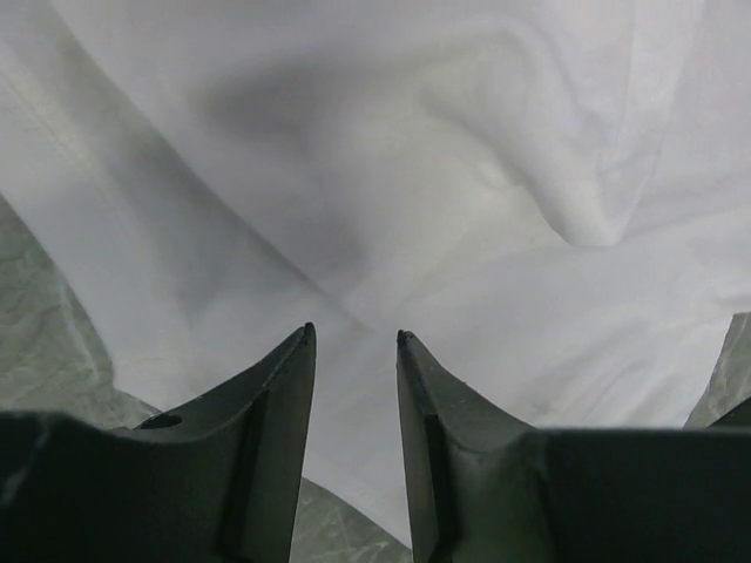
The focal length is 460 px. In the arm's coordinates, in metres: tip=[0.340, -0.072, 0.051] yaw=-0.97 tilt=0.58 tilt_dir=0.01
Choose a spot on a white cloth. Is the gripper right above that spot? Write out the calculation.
White cloth: pixel (507, 181)
Going straight down, the gripper lands at: (325, 290)
Error right in the image ~ 0.079 m
Error up in the image ~ 0.039 m
Image right, in the arm's axes = (cos(yaw), sin(yaw)) = (cos(-0.97), sin(-0.97)) = (0.565, -0.825)
Image up, in the arm's axes = (-sin(yaw), cos(yaw)) = (0.825, 0.565)
Move = error right * image right + error up * image up = 0.079 * (0.565, -0.825) + 0.039 * (0.825, 0.565) = (0.077, -0.043) m
Target = tip + move = (0.340, -0.072) + (0.077, -0.043) = (0.417, -0.115) m
Length of the move = sqrt(0.077**2 + (-0.043)**2) = 0.088 m
Lined up (within 0.02 m)? 0.088 >= 0.02, so no
